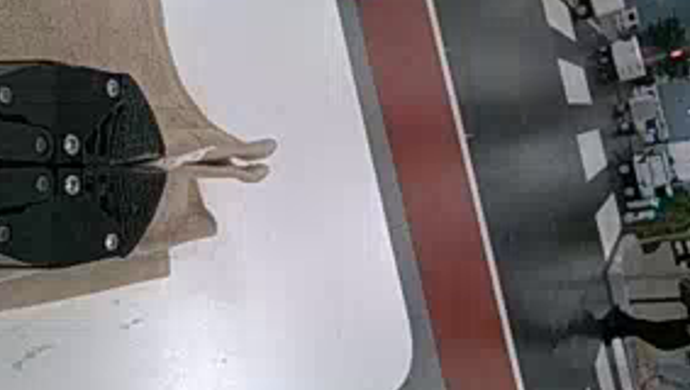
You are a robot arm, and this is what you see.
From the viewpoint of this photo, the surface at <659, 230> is 7.49 m away.
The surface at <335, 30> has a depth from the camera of 0.48 m.
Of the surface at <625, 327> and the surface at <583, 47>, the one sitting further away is the surface at <583, 47>.
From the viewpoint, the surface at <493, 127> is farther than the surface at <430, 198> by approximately 1.01 m.
